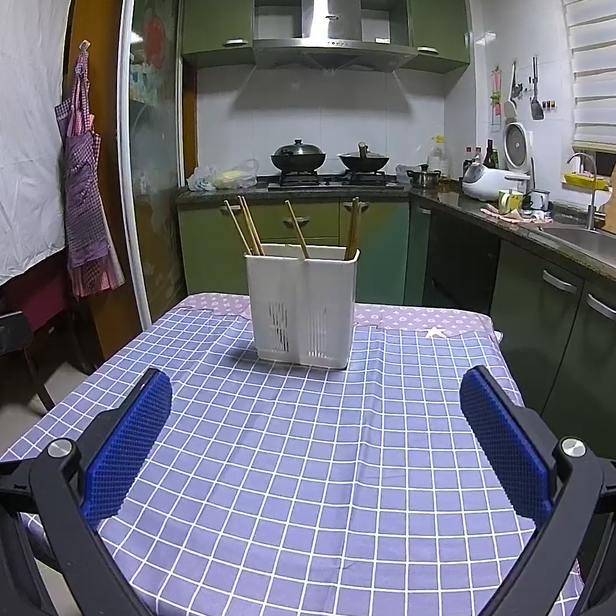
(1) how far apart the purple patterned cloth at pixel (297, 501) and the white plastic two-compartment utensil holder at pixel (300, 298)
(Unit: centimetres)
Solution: 25.1 centimetres
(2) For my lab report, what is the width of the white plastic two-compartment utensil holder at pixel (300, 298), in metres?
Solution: 0.137 metres
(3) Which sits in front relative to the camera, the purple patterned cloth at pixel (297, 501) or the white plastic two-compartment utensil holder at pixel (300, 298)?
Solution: the purple patterned cloth
